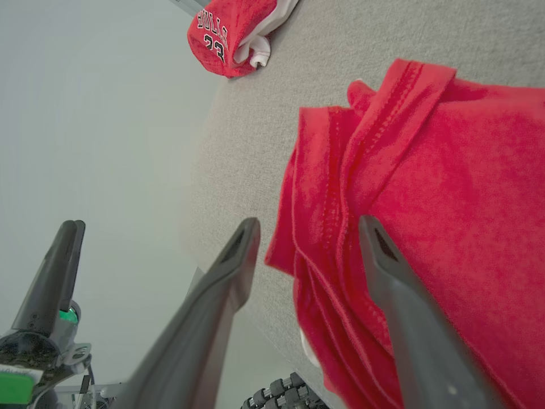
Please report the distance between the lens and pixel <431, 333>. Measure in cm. Roughly 6.1 centimeters from the viewpoint.
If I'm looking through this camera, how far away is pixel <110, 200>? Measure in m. 0.849 meters.
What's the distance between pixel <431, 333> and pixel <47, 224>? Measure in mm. Somewhere around 896 millimeters.
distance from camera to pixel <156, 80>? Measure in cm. Pixel <156, 80> sits about 84.0 centimeters away.
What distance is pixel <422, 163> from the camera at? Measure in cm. Approximately 10.6 centimeters.
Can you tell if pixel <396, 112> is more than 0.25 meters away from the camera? No
